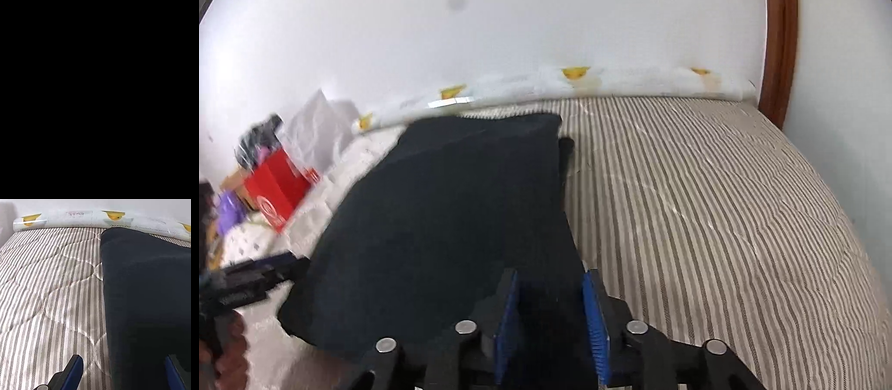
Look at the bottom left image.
- Of the two, the dark navy garment at (178, 306) and the striped quilted bed at (29, 303), which is closest to the camera?
- The dark navy garment, it seems.
- What's the distance to the spot at pixel (4, 373) from the camera position?
- 15.0cm from the camera.
- Work out how far the spot at pixel (142, 223) is from the camera's viewpoint.
- Somewhere near 40.7cm.
